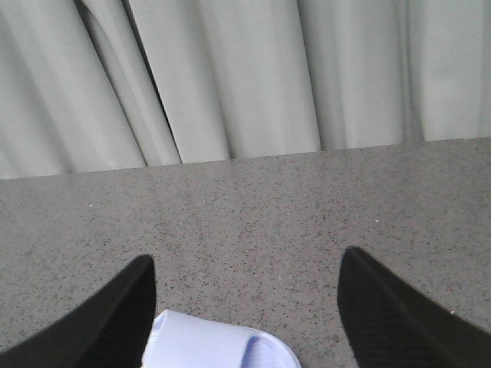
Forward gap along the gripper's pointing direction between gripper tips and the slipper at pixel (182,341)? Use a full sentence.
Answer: Along where the gripper points, the separation between its tips and the slipper at pixel (182,341) is 14.9 centimeters.
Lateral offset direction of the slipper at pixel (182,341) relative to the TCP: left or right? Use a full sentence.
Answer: The lateral correction needed for the slipper at pixel (182,341) is to the left.
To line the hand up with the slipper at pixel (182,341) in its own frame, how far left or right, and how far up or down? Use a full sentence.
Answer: Aligning the claw with the slipper at pixel (182,341) in gripper coordinates takes 5.3 centimeters to the left and 17.0 centimeters down.
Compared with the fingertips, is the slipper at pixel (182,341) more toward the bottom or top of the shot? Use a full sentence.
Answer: The slipper at pixel (182,341) is closer to the bottom edge than the fingertips.
